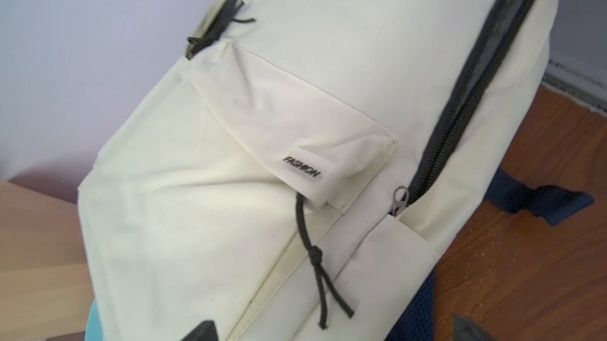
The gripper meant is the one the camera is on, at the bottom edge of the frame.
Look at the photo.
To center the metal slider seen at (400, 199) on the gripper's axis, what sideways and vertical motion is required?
Right: 50 mm; up: 12 mm.

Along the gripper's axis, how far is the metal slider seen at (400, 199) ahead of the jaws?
76 mm.

